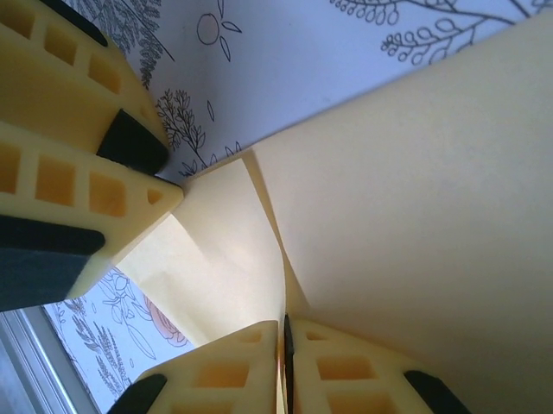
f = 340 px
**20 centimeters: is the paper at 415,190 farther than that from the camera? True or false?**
False.

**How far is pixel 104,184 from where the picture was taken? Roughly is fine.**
From the lens, pixel 104,184 is about 8 centimeters away.

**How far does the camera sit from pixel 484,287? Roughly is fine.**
Pixel 484,287 lies at roughly 6 centimeters from the camera.

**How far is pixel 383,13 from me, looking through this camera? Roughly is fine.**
Pixel 383,13 has a depth from the camera of 7 centimeters.

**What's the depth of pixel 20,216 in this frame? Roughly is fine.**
Pixel 20,216 appears at a camera distance of 6 centimeters.

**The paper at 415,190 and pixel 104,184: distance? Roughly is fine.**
A straight line from the paper at 415,190 to pixel 104,184 would be 7 centimeters long.

